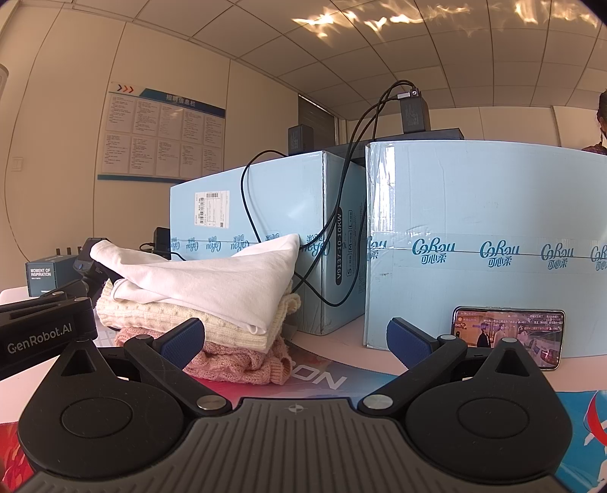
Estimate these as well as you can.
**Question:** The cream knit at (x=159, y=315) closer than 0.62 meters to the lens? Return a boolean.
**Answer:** true

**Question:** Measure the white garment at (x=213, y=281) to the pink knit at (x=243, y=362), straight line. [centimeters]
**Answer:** 9 centimeters

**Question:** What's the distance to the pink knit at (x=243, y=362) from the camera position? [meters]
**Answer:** 0.26 meters

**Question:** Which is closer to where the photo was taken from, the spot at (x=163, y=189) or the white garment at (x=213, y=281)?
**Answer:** the white garment at (x=213, y=281)

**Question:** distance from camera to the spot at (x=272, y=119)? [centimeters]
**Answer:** 301 centimeters

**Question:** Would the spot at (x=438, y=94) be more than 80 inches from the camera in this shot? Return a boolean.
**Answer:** true

